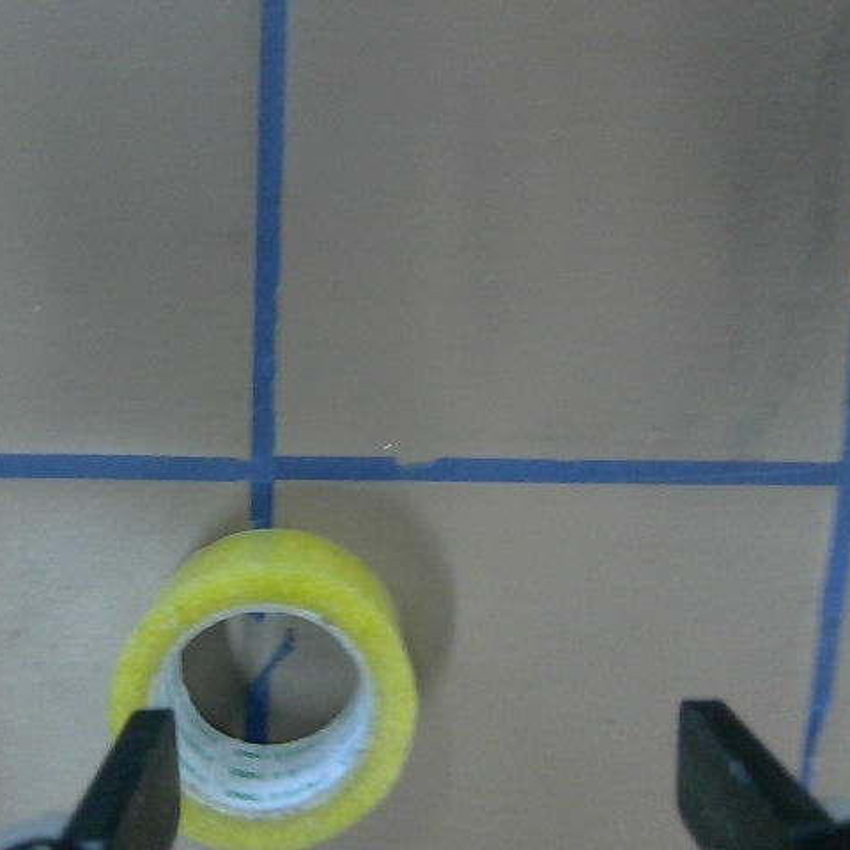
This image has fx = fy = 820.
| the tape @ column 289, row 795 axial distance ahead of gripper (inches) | 6 |
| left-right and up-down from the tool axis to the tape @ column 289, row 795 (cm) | 4 to the left, 10 down |
